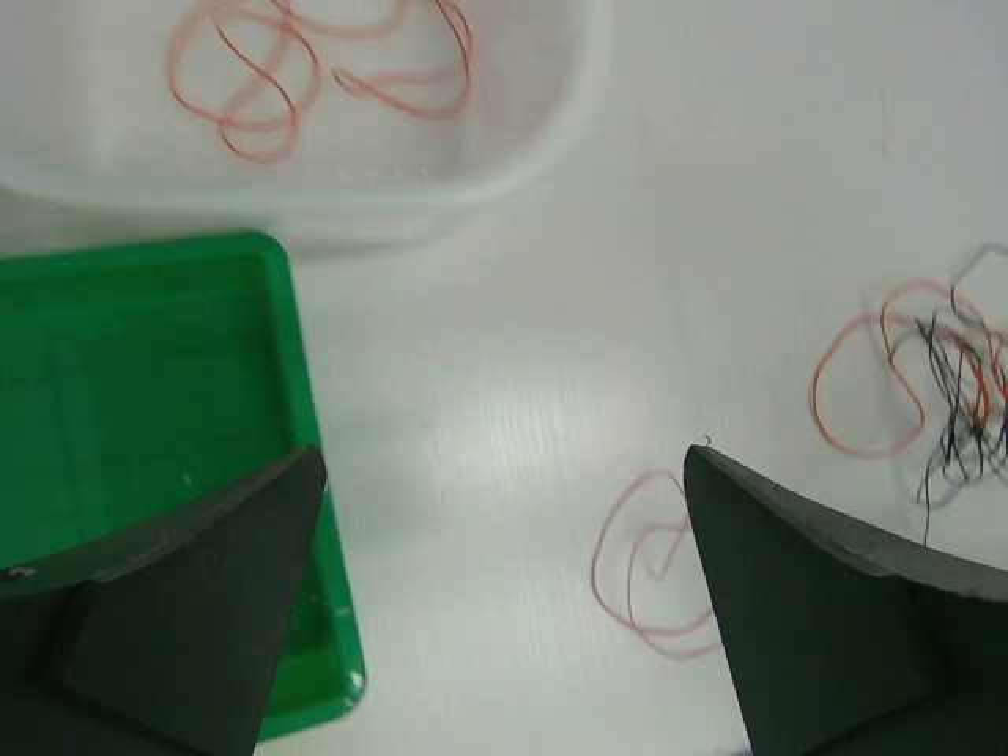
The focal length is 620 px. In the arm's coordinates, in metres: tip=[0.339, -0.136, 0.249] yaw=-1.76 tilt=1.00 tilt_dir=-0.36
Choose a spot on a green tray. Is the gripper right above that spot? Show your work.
Green tray: at (155, 385)
Going straight down, the gripper lands at: (386, 454)
Gap right in the picture ≈ -0.132 m
Gap up in the picture ≈ 0.040 m
Picture right, in the arm's axes = (cos(yaw), sin(yaw)) = (cos(-1.76), sin(-1.76)) = (-0.188, -0.982)
Picture up, in the arm's axes = (-sin(yaw), cos(yaw)) = (0.982, -0.188)
Move = gap right × picture right + gap up × picture up = -0.132 × (-0.188, -0.982) + 0.040 × (0.982, -0.188) = (0.064, 0.122) m
Goal = tip + move = (0.339, -0.136) + (0.064, 0.122) = (0.403, -0.014) m
Distance to move = √(0.064² + 0.122²) = 0.138 m
Lined up (within 0.02 m)? 0.138 ≥ 0.02, so no
